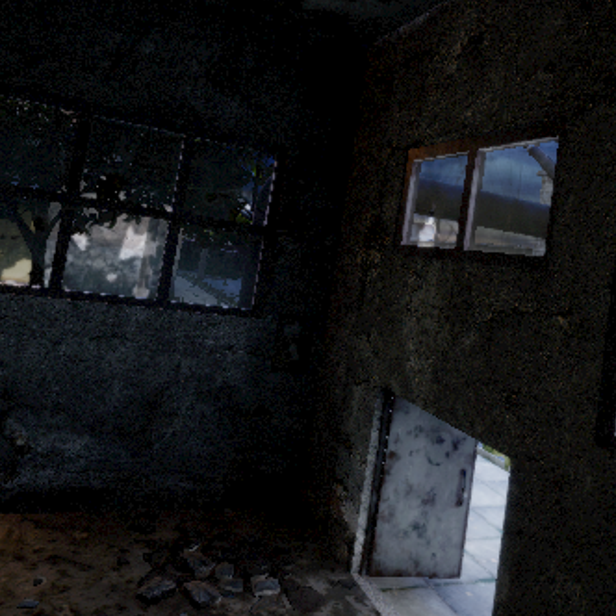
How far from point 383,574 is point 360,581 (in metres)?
0.32

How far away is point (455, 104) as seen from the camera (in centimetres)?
623

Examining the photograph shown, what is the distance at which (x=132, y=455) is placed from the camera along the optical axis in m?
8.27

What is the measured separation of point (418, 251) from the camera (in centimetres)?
680

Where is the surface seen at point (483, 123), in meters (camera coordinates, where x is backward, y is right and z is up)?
(-5.74, 1.80, 1.90)

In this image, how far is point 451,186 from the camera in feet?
34.3

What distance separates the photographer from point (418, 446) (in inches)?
295

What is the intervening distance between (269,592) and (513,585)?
2865mm

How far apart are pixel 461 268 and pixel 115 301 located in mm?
4485

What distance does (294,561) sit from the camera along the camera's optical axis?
297 inches

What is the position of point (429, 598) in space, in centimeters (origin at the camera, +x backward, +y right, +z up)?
(-747, 145, -326)

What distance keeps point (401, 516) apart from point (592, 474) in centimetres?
357

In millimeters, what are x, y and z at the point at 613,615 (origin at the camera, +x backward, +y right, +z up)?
(-4141, 2003, -1943)

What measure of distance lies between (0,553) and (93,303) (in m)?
2.79

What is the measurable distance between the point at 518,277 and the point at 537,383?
907 mm

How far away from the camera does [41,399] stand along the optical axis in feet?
25.5

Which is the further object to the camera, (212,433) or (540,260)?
(212,433)

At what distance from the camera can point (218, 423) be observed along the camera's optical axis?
8.60 meters

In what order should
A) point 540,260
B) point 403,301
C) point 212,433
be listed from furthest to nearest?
point 212,433, point 403,301, point 540,260

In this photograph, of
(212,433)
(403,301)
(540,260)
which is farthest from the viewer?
(212,433)

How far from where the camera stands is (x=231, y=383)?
8576mm

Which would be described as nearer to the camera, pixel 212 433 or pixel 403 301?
pixel 403 301
